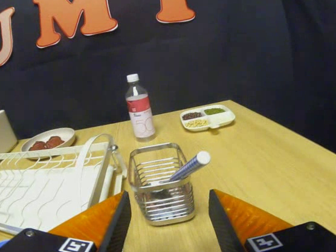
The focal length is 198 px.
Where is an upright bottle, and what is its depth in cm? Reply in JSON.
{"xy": [139, 108], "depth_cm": 48.2}
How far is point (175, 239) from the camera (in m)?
0.206
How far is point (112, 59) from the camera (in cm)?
69.4
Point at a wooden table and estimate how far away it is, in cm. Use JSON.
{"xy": [286, 177], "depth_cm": 28.2}
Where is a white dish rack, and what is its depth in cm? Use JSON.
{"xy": [32, 184], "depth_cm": 34.5}
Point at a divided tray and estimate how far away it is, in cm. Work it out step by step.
Position in the image: (208, 117)
Opposite edges: (181, 122), (233, 113)
Span in the image = sqrt((233 - 181)^2 + (122 - 113)^2) = 53 px
Real span: about 15.2 cm
Distance from the camera = focal length * real span / span in the image = 198 * 15.2 / 53 = 56.8 cm
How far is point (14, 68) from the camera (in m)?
0.637
